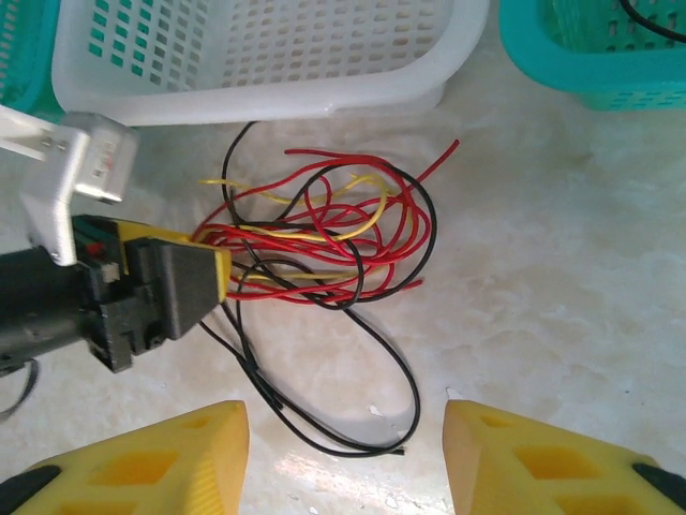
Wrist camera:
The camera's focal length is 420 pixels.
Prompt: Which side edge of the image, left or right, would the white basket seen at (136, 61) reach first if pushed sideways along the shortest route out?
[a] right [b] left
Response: b

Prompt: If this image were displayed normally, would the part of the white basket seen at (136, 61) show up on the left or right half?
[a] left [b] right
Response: a

